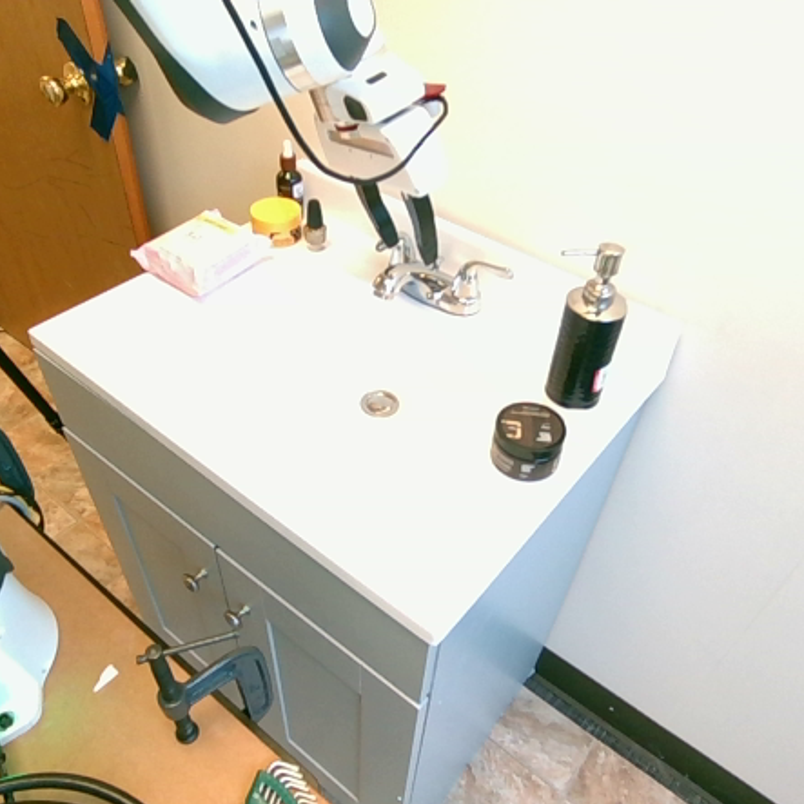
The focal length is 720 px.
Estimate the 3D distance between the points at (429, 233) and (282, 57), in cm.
24.1
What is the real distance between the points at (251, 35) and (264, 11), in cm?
2.0
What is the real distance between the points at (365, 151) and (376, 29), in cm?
11.1
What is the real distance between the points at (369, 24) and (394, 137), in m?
0.094
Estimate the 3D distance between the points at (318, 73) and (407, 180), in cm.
13.5
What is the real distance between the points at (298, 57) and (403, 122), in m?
0.119
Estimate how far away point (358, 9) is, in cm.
59.2
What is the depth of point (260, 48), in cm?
58.3
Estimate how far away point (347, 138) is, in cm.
76.8
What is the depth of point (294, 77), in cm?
60.7
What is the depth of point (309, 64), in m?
0.594
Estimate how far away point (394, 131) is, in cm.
66.2
